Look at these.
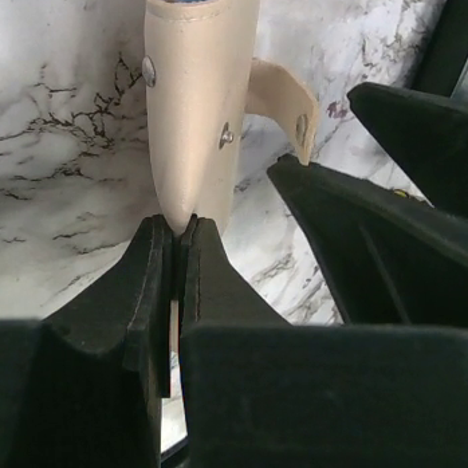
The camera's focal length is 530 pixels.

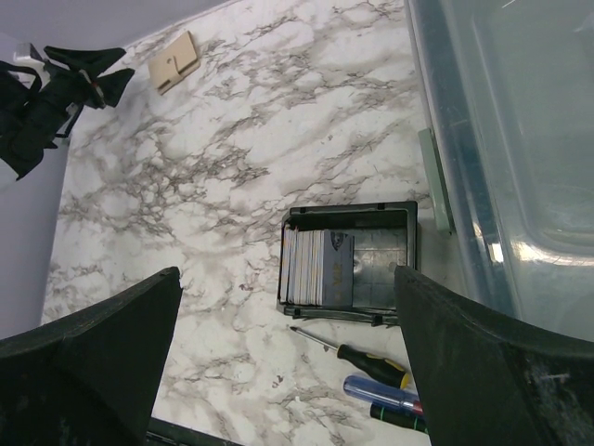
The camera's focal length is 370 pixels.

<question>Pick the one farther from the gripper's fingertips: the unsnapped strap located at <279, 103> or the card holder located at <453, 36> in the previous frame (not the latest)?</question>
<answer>the card holder</answer>
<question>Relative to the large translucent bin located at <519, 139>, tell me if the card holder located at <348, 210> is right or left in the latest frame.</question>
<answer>left</answer>
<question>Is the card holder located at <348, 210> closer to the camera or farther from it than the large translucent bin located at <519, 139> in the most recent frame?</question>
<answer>farther</answer>
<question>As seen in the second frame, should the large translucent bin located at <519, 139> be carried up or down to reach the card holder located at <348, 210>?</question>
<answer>down</answer>
